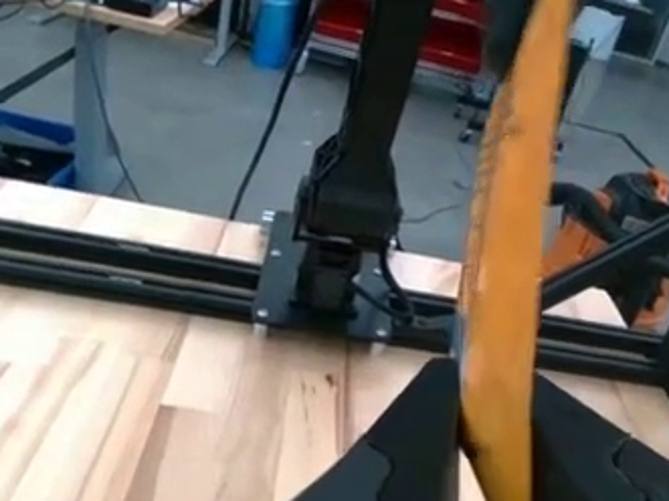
At what distance from the camera does the spot at pixel (657,405) appear? about 61.1 centimetres
Taking depth into account, what's the distance between the spot at pixel (320,231) and the spot at pixel (174,302)? about 15.5 centimetres
Please report the distance between the lens and the spot at pixel (45,336). about 54.7 centimetres
Let me know whether the spot at pixel (320,231) is farther from the camera than 23 centimetres. Yes or no? yes
Depth to the spot at pixel (387,35), please. about 44.6 centimetres
How far away does the spot at pixel (623,332) sit from the point where this was shot? about 68.2 centimetres
